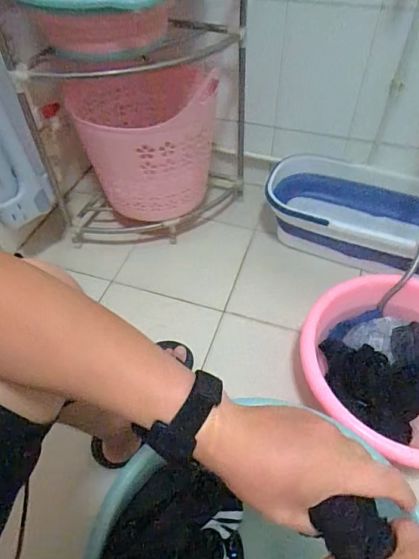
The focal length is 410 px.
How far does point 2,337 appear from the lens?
0.283m

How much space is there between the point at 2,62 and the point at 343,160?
0.815 m

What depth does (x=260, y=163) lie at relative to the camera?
1.200m

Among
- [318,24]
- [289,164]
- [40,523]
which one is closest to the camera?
[40,523]

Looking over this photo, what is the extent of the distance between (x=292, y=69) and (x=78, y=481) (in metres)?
1.022

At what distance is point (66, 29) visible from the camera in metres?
0.735

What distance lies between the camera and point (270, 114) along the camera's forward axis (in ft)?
3.563

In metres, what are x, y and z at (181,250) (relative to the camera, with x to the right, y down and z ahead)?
(-0.079, -0.082, 1.135)

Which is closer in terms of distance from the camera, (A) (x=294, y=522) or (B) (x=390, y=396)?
(A) (x=294, y=522)

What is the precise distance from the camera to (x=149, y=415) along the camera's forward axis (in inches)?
11.66

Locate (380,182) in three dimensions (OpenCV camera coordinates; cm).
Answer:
(45.6, -26.0, 108.4)

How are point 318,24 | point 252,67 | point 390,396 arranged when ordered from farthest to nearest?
point 252,67
point 318,24
point 390,396

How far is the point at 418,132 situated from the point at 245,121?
0.434m

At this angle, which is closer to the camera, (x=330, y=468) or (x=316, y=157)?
(x=330, y=468)

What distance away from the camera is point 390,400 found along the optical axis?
769 millimetres

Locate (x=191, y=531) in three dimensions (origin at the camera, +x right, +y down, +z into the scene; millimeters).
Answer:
(-24, 339, 544)

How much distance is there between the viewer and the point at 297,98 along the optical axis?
1.059 metres

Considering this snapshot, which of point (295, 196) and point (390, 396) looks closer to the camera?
point (390, 396)

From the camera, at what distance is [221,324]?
37.86 inches

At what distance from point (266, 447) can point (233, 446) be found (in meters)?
0.025

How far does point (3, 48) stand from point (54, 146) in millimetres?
238

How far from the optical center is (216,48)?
0.860m

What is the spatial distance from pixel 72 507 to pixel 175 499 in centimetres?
26.0
